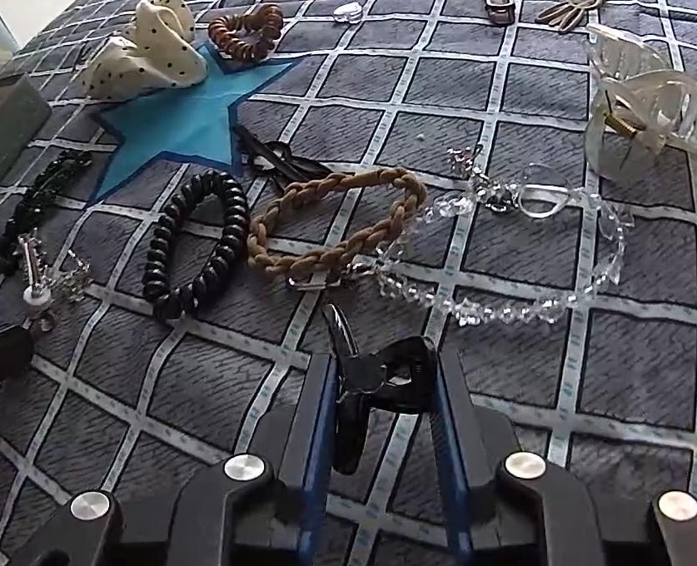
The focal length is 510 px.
- distance camera point (246,48)
- 255 millimeters
- Please report the distance between the lens and point (440,28).
- 240 millimeters
- How far is point (690,10) from me, looking through this camera?
- 209 millimeters
- Which object lies further away from the lens, point (140,553) or point (54,281)?
- point (54,281)
